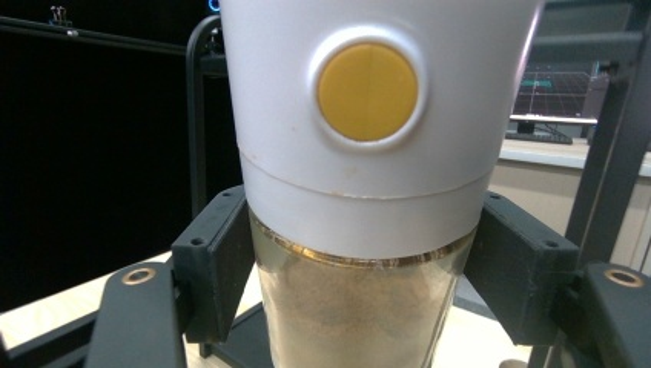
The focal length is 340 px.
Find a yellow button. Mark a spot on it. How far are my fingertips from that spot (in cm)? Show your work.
Where the fingertips would meet: at (351, 203), depth: about 11.2 cm
Yellow button: at (366, 91), depth: about 4.9 cm
Ahead = object depth - fingertip depth = 4.9 - 11.2 = -6.3 cm
Right of the fingertips: about -0.3 cm
Down from the fingertips: about -2.0 cm
Distance = sqrt(ahead^2 + right^2 + down^2) = sqrt((-6.3)^2 + (-0.3)^2 + (-2.0)^2) = 6.6 cm
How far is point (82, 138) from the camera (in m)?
1.003
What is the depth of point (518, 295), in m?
0.075
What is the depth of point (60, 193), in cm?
97.9
